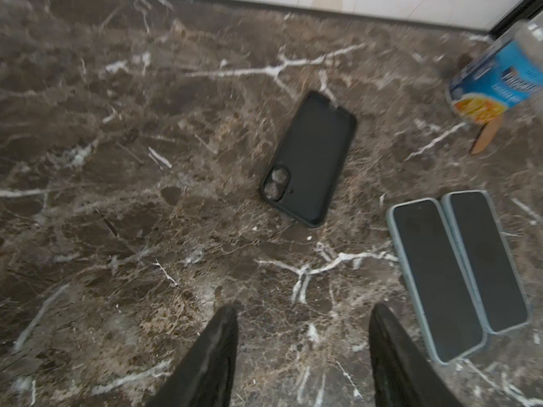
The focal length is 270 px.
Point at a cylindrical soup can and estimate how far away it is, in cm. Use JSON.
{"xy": [520, 63], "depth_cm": 32.2}
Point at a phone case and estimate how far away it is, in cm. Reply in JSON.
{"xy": [391, 218], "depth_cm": 29.1}
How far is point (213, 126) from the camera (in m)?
0.271
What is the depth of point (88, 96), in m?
0.241
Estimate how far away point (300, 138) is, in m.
0.297
